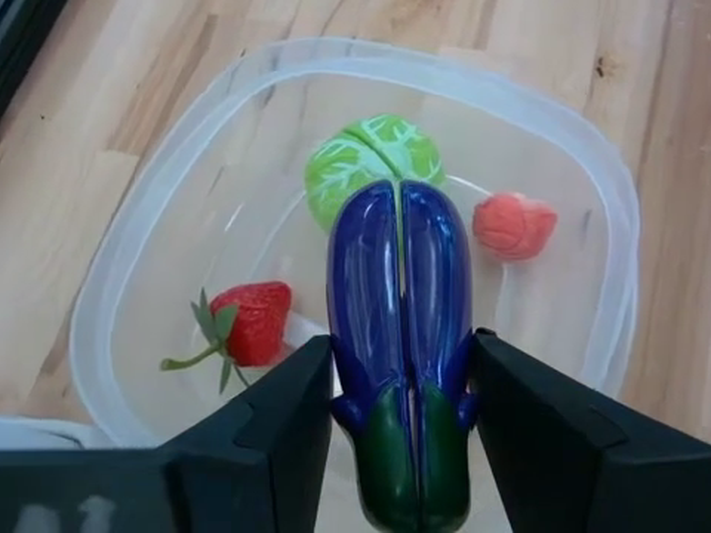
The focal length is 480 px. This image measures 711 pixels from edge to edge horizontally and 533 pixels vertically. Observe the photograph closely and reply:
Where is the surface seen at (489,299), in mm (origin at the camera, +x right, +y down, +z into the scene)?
(53, 13, 188)

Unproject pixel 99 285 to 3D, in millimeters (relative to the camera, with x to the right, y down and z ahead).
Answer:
(-119, 9, 223)

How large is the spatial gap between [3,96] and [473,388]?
0.986 feet

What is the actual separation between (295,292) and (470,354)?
11.5 centimetres

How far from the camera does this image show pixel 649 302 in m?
0.183

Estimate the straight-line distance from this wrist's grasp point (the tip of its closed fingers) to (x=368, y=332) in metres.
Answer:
0.019

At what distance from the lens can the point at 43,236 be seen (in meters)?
0.237

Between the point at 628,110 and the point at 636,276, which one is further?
the point at 628,110

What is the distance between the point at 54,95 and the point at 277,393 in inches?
10.69

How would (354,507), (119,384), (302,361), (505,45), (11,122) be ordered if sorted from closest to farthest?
(302,361)
(354,507)
(119,384)
(505,45)
(11,122)

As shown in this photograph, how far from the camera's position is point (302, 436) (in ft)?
0.238

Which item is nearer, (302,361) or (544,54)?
(302,361)

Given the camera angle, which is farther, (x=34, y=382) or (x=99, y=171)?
(x=99, y=171)

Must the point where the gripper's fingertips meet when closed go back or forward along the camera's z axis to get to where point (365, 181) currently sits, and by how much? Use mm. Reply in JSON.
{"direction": "forward", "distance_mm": 54}

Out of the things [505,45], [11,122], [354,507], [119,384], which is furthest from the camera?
[11,122]

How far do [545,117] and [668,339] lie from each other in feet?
0.346

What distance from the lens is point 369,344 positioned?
93mm

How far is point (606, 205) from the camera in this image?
0.197m

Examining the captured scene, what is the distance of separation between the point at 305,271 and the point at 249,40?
0.137 m

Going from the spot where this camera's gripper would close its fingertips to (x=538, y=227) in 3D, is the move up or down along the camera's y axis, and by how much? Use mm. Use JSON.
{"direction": "up", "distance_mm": 34}

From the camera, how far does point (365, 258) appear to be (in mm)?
98

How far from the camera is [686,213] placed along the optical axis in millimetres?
191

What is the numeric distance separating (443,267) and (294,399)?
0.138ft

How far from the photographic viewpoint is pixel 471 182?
0.687ft

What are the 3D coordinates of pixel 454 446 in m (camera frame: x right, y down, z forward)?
(0.018, 0.032, 0.086)

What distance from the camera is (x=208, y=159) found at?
9.26 inches

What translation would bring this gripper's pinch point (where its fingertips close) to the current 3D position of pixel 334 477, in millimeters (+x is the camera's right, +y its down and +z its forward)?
(-18, 59, 69)
